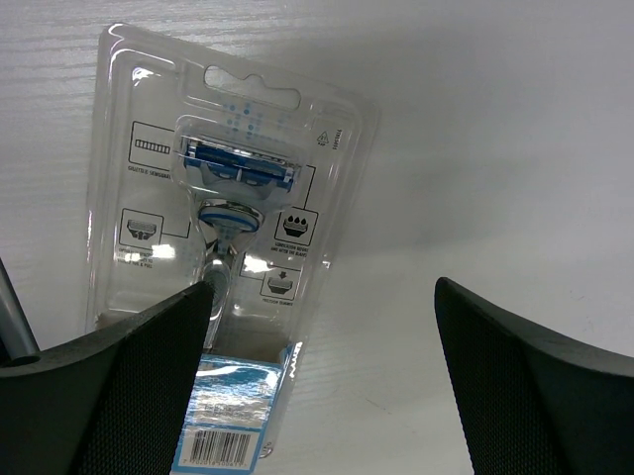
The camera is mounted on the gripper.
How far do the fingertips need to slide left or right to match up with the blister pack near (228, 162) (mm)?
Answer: left 34 mm
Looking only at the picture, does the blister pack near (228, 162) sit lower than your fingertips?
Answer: no
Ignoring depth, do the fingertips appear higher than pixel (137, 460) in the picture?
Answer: yes
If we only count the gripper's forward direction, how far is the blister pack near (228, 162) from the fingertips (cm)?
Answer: 3.4 cm
